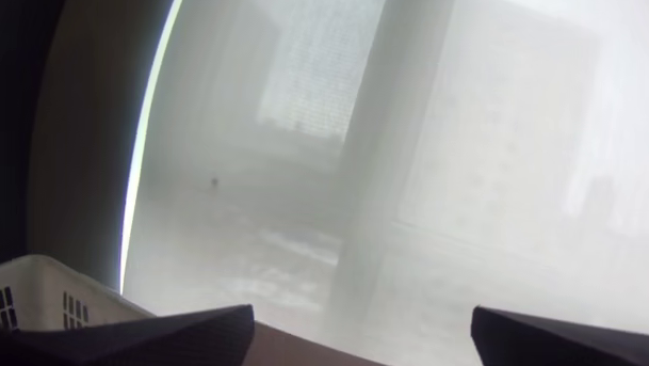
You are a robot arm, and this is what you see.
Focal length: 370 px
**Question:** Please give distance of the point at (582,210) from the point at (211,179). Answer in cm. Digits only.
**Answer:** 73.0

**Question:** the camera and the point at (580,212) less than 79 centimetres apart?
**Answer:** yes

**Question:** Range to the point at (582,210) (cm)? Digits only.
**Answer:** 56.0

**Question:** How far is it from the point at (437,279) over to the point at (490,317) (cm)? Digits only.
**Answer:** 57.7

